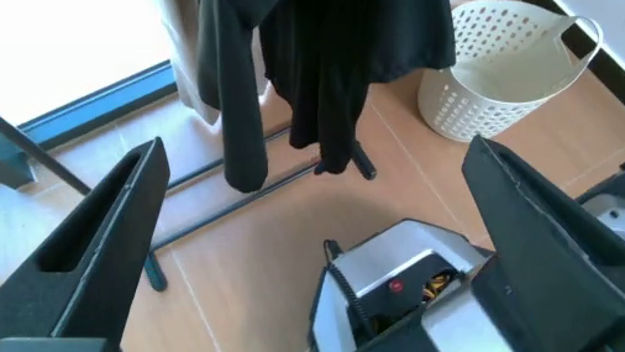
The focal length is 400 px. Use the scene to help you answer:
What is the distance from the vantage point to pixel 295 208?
4.249 ft

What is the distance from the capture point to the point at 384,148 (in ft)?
4.620

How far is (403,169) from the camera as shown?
4.540 ft

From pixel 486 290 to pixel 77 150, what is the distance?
1423mm

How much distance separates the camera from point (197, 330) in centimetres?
112.5

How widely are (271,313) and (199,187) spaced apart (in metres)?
0.470

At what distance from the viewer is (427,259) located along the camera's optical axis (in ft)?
3.338

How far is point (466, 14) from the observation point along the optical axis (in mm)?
1299

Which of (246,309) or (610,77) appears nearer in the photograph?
(246,309)

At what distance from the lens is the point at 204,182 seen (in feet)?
4.328

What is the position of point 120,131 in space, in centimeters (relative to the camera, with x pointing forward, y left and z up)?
(140.0, 69.8, 16.2)

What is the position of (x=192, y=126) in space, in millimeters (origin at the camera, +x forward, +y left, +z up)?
(1421, 439, 180)

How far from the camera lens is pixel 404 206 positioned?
52.37 inches

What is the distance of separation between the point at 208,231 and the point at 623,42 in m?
1.629

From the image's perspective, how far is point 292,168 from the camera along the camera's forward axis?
1355mm

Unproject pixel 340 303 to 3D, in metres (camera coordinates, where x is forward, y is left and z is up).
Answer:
(0.965, -0.065, -0.304)

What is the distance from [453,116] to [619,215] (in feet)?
3.123

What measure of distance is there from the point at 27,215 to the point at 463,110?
1.435 m

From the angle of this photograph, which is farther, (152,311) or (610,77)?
(610,77)

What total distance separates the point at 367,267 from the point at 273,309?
0.350m
